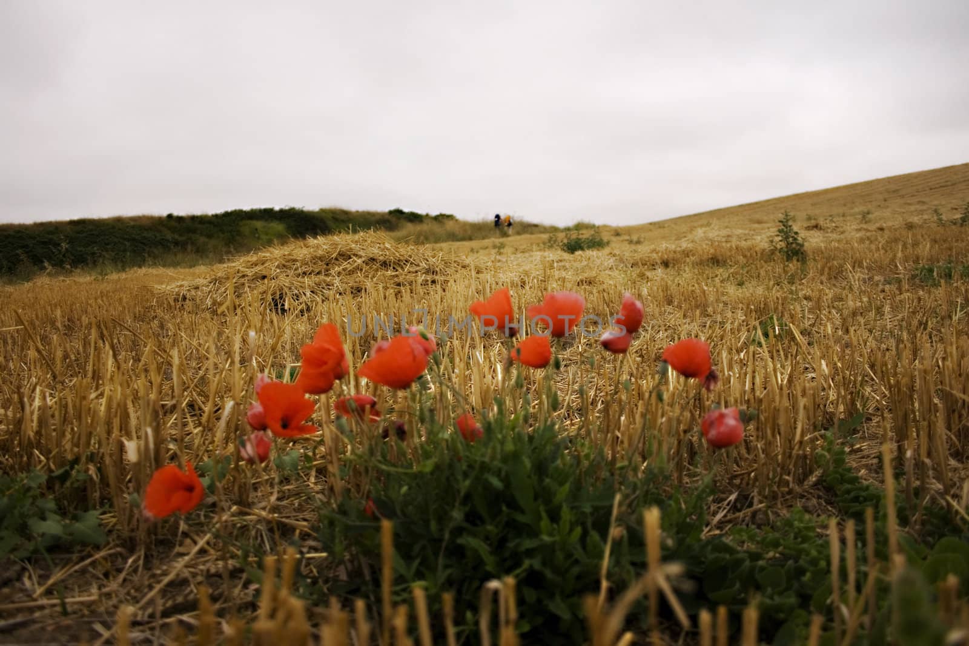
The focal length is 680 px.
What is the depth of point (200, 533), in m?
0.764
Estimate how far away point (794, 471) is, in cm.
84.6
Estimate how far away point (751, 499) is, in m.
0.826
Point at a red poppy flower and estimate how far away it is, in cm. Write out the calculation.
Position in the image: (395, 363)
Edge pixels: (361, 376), (424, 353)
Size in the image = sqrt((424 - 361)**2 + (376 - 353)**2) = 67 px
Real size ~ 6.3 cm
Distance from the camera = focal length * real size / size in the image = 680 * 6.3 / 67 = 63.9 cm
